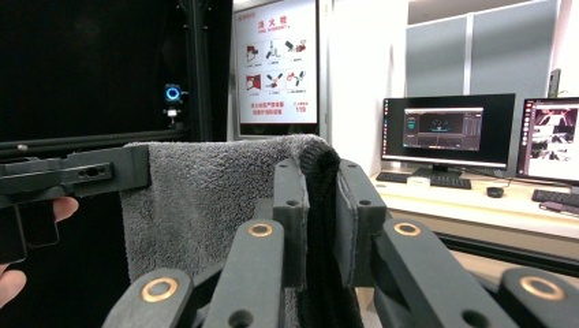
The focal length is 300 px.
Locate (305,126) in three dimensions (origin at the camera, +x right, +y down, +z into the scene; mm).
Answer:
(82, -188, 1499)

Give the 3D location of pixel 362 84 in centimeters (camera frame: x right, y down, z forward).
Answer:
(38.7, -41.8, 155.9)

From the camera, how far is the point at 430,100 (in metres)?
1.579

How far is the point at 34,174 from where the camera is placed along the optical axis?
5.79 inches

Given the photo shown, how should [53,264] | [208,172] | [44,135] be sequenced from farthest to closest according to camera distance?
[53,264]
[44,135]
[208,172]

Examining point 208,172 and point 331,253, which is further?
point 208,172

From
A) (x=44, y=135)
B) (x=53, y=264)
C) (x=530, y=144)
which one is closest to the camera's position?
(x=44, y=135)

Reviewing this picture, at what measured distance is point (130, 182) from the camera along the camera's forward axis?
0.168m

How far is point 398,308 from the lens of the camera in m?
0.067

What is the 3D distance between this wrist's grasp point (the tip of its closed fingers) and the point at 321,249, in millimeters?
28

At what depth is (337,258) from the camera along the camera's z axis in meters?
0.090

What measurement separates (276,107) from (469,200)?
99.6 cm

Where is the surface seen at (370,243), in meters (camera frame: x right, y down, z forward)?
(0.022, 0.021, 0.078)

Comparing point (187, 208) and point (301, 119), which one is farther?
point (301, 119)

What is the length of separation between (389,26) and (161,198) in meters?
1.940

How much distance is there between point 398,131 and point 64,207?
171.2 centimetres

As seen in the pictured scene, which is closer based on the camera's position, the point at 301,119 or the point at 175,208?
the point at 175,208

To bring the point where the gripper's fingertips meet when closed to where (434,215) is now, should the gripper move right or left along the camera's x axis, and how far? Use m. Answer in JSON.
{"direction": "right", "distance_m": 0.597}

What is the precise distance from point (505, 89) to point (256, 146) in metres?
1.903

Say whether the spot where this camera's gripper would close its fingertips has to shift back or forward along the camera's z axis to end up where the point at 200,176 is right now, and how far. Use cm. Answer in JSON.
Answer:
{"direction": "forward", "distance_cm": 3.7}

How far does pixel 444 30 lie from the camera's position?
1706 mm

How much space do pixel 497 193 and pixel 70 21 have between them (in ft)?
6.000

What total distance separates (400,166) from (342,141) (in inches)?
21.49

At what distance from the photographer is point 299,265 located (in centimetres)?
7.8

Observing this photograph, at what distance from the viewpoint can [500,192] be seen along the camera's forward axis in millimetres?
1240

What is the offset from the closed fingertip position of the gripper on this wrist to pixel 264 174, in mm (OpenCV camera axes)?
(-19, -2, 5)

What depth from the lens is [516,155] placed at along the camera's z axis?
1.393 meters
